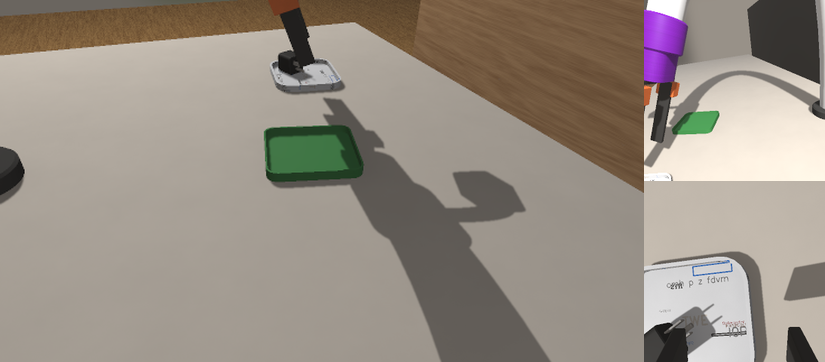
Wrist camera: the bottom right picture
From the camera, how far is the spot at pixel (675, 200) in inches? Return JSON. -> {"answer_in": 9.5}
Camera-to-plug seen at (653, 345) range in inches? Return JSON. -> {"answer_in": 7.7}
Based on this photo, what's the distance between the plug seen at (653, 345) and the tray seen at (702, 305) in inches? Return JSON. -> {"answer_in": 2.0}
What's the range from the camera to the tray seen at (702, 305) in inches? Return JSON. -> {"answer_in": 8.8}
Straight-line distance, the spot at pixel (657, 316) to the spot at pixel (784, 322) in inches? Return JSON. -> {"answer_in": 4.6}
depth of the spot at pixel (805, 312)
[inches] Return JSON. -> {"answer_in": 8.0}
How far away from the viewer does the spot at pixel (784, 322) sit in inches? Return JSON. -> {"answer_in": 8.1}
